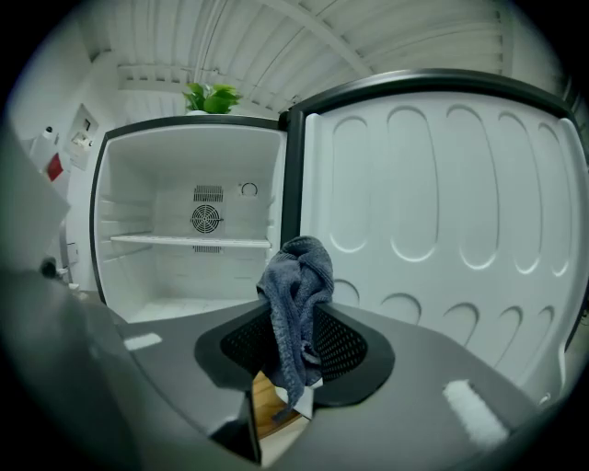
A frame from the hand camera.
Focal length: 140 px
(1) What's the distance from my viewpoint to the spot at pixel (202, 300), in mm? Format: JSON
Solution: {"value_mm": 355}
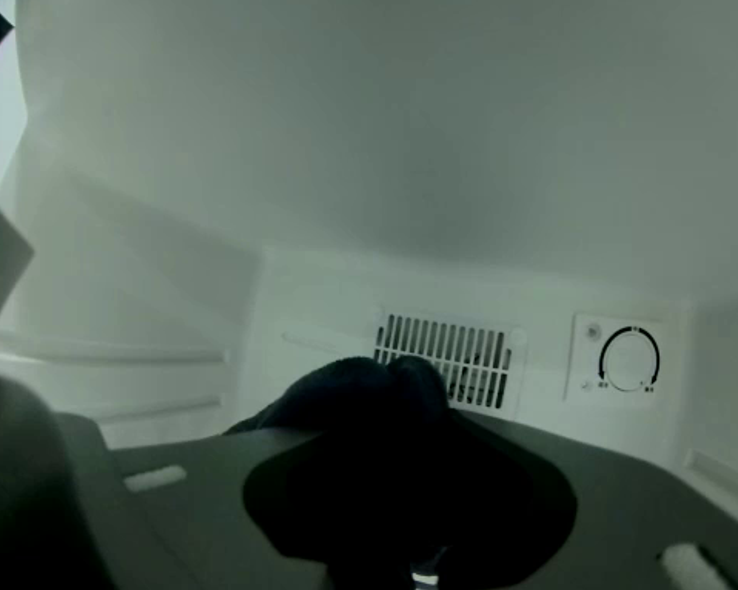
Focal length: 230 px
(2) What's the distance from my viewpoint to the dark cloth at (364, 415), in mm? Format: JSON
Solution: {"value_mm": 85}
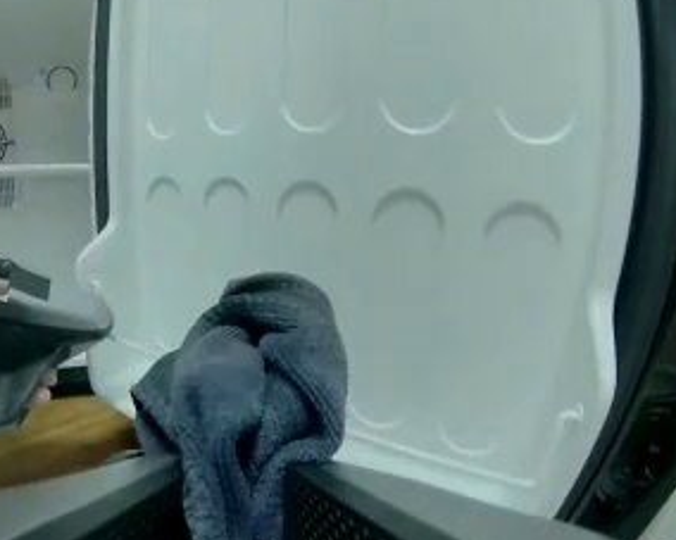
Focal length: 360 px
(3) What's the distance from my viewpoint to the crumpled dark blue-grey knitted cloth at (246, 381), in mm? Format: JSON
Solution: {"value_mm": 95}
